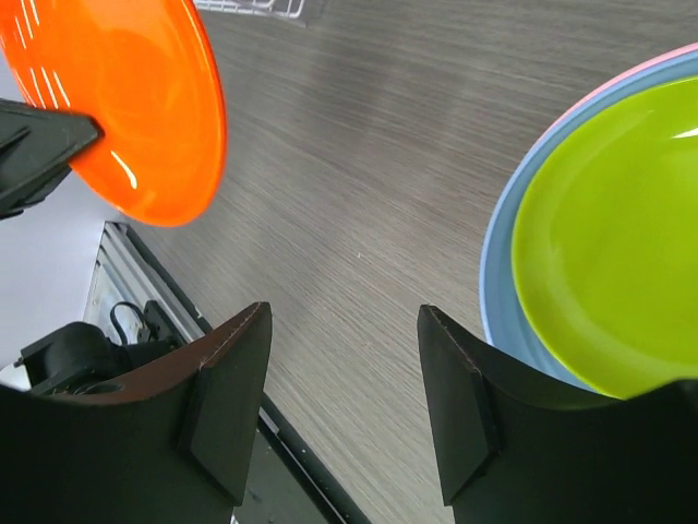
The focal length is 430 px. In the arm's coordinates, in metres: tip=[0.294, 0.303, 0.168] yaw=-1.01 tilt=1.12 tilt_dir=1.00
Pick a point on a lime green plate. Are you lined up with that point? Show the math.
Lime green plate: at (604, 250)
Where the gripper would land, going straight down: (481, 307)
Gap right in the picture ≈ 0.056 m
Gap up in the picture ≈ 0.030 m
Picture right, in the arm's axes = (cos(yaw), sin(yaw)) = (cos(-1.01), sin(-1.01)) = (0.532, -0.847)
Picture up, in the arm's axes = (-sin(yaw), cos(yaw)) = (0.847, 0.532)
Move = gap right * picture right + gap up * picture up = 0.056 * (0.532, -0.847) + 0.030 * (0.847, 0.532) = (0.055, -0.031) m
New position = tip + move = (0.294, 0.303) + (0.055, -0.031) = (0.349, 0.272) m
Length of the move = sqrt(0.055^2 + (-0.031)^2) = 0.063 m
Lined up (within 0.02 m)? 0.063 >= 0.02, so no
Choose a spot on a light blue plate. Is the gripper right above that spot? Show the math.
Light blue plate: at (509, 333)
Where the gripper would land, going straight down: (481, 307)
Gap right in the picture ≈ 0.011 m
Gap up in the picture ≈ -0.014 m
Picture right, in the arm's axes = (cos(yaw), sin(yaw)) = (cos(-1.01), sin(-1.01)) = (0.532, -0.847)
Picture up, in the arm's axes = (-sin(yaw), cos(yaw)) = (0.847, 0.532)
Move = gap right * picture right + gap up * picture up = 0.011 * (0.532, -0.847) + (-0.014) * (0.847, 0.532) = (-0.006, -0.017) m
New position = tip + move = (0.294, 0.303) + (-0.006, -0.017) = (0.288, 0.286) m
Length of the move = sqrt((-0.006)^2 + (-0.017)^2) = 0.018 m
Lined up (within 0.02 m)? 0.018 < 0.02, so yes
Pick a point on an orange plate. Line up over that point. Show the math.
Orange plate: at (129, 64)
Where the gripper would land, going straight down: (481, 307)
Gap right in the picture ≈ -0.115 m
Gap up in the picture ≈ 0.120 m
Picture right, in the arm's axes = (cos(yaw), sin(yaw)) = (cos(-1.01), sin(-1.01)) = (0.532, -0.847)
Picture up, in the arm's axes = (-sin(yaw), cos(yaw)) = (0.847, 0.532)
Move = gap right * picture right + gap up * picture up = -0.115 * (0.532, -0.847) + 0.120 * (0.847, 0.532) = (0.040, 0.161) m
New position = tip + move = (0.294, 0.303) + (0.040, 0.161) = (0.334, 0.464) m
Length of the move = sqrt(0.040^2 + 0.161^2) = 0.166 m
Already lined up (within 0.02 m)? 0.166 >= 0.02, so no
